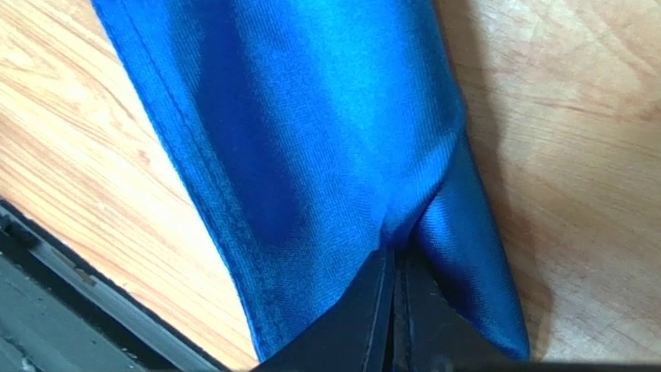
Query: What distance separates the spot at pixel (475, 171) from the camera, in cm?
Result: about 13.0 centimeters
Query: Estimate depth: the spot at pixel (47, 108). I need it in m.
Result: about 0.222 meters
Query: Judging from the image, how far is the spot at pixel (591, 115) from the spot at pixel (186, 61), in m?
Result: about 0.100 meters
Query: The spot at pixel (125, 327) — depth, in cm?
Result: about 28.3 centimeters
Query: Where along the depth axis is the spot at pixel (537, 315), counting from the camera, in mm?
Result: about 140 millimeters
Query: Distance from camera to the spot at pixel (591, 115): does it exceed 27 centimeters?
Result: no
